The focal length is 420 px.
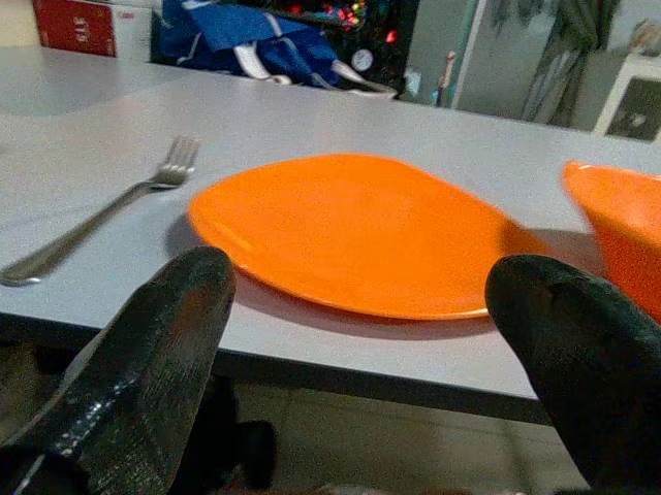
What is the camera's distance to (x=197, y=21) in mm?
833

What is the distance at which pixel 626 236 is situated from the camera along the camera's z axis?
0.712ft

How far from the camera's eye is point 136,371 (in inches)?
2.29

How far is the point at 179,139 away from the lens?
1.128ft

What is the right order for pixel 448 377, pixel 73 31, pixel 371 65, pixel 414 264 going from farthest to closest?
pixel 371 65 → pixel 73 31 → pixel 414 264 → pixel 448 377

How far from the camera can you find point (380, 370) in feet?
0.587

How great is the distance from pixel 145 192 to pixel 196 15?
2.281 feet

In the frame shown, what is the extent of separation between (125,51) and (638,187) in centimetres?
88.9

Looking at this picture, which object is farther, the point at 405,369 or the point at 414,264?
the point at 414,264

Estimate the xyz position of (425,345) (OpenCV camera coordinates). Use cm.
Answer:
(4.4, 4.7, 19.5)

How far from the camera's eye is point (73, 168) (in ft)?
1.057

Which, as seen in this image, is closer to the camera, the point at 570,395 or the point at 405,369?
the point at 570,395

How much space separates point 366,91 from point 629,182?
0.665 meters

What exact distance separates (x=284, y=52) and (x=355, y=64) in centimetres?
21.3

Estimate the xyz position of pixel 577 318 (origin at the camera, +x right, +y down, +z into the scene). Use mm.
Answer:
(42, 12, 71)

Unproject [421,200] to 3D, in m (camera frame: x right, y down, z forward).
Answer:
(0.075, -0.037, 0.341)

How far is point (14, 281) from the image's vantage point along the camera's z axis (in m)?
0.198

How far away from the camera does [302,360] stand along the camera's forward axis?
0.178m

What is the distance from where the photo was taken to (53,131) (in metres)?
0.388

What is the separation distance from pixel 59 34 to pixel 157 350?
38.37 inches

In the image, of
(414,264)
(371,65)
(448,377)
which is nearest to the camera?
(448,377)

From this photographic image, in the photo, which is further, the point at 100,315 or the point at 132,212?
the point at 132,212

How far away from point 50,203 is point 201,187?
9.9 centimetres
